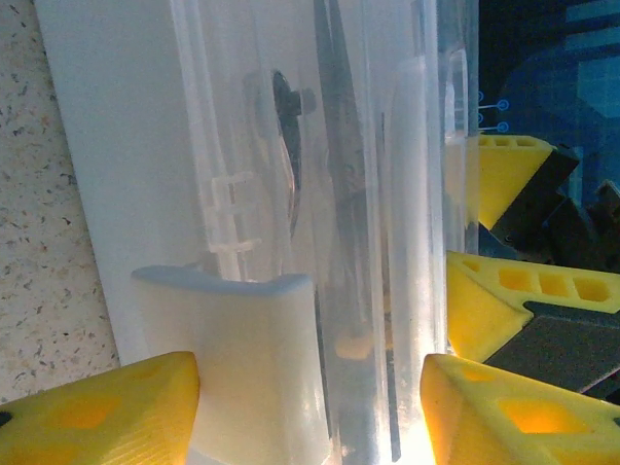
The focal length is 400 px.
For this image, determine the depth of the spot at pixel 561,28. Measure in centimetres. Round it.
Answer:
Around 62 centimetres
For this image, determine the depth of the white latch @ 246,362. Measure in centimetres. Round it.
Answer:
Around 8 centimetres
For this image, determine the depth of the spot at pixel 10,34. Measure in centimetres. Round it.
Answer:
Around 13 centimetres
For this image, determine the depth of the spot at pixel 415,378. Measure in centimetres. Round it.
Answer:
Around 12 centimetres
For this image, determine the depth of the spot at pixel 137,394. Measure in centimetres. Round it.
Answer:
Around 7 centimetres
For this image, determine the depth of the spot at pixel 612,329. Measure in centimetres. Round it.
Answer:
Around 12 centimetres
